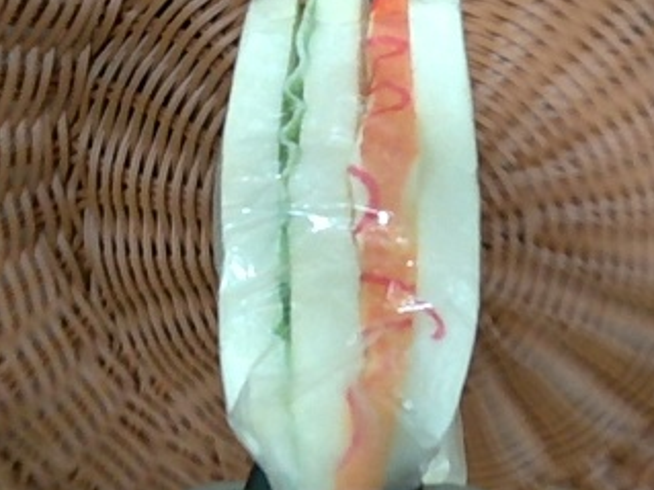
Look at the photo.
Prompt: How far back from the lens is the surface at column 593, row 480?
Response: 267 mm

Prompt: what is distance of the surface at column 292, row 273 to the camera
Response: 137 mm

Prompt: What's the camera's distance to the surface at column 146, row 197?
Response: 264 mm

